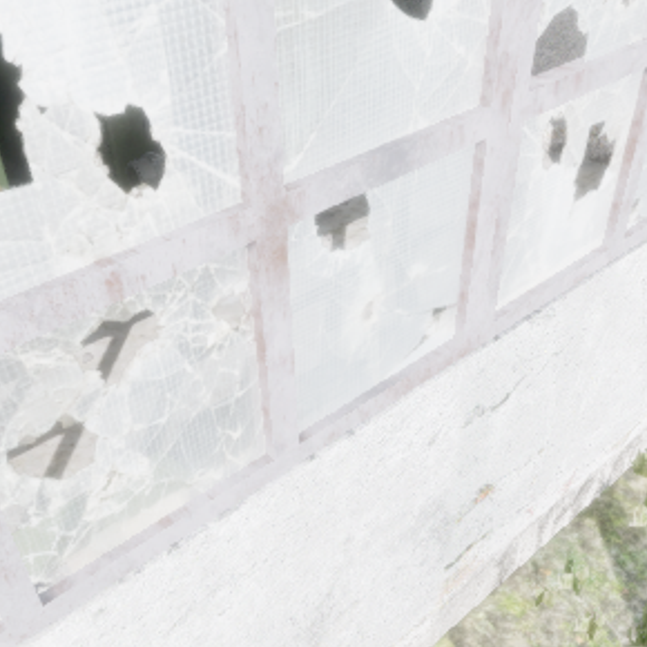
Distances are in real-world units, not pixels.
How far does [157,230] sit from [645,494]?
587 centimetres

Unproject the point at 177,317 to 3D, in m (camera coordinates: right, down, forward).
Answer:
(-1.97, -0.04, 9.31)

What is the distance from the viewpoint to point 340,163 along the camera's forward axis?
9.16 feet

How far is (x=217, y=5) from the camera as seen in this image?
7.31ft

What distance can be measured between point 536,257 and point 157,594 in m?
8.55

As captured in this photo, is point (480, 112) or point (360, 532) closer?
point (480, 112)

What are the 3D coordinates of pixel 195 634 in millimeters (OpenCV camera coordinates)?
(-609, 1463, 3156)

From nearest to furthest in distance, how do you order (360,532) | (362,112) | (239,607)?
(239,607) → (360,532) → (362,112)

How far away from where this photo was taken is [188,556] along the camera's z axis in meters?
2.91

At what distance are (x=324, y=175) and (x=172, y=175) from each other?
8.49 meters

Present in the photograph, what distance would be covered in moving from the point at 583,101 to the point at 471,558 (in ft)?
32.5

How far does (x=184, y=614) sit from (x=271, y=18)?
239 cm

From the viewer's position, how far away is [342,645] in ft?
14.1

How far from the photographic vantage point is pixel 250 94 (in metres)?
2.32

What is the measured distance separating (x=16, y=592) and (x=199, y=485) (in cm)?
89

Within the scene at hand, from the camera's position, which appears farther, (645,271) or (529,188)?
(529,188)

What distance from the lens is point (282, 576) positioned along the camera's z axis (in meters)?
3.49

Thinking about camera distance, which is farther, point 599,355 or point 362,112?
point 362,112

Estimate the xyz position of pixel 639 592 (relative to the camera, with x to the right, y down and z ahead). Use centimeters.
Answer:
(249, 218, 582)

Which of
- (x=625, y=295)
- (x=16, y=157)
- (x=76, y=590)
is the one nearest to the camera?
(x=76, y=590)

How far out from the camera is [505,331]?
4.16 m

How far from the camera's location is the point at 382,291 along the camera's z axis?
973 cm

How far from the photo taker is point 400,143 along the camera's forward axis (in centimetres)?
294
